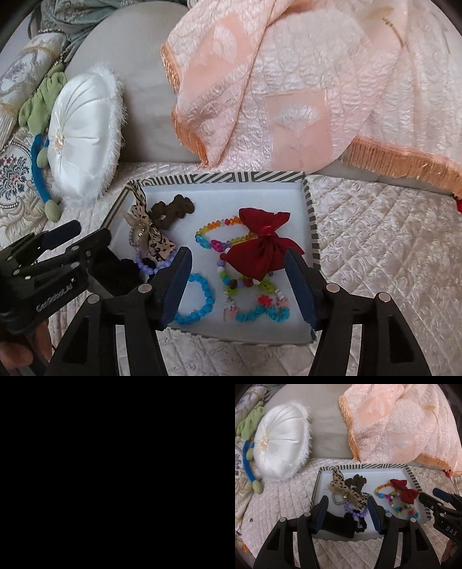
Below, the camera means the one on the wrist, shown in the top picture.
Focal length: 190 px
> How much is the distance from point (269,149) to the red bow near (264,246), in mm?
Roughly 167mm in a straight line.
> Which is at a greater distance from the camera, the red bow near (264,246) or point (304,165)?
It's point (304,165).
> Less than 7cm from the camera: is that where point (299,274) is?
no
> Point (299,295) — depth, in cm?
Roughly 8.0cm.
